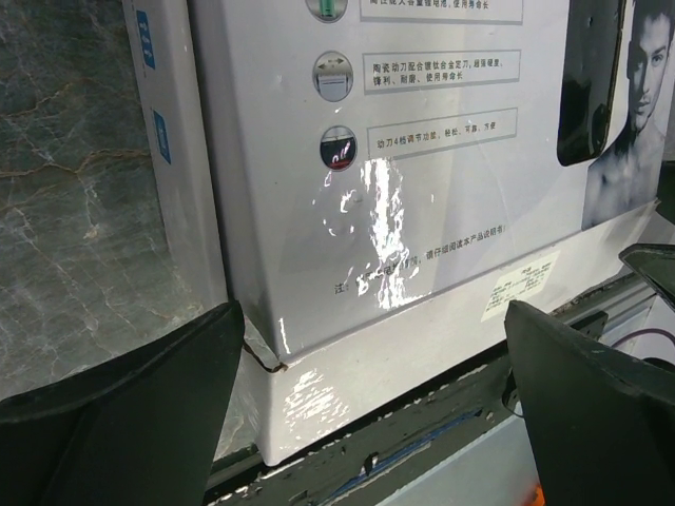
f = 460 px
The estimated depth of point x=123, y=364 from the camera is 9.6 cm.
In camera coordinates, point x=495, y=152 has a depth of 16.9 cm.
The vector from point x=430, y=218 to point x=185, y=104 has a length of 8.6 cm.
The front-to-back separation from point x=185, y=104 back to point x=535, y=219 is 6.9 cm.
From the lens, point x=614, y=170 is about 22.0 cm away.
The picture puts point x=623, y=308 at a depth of 61.8 cm.
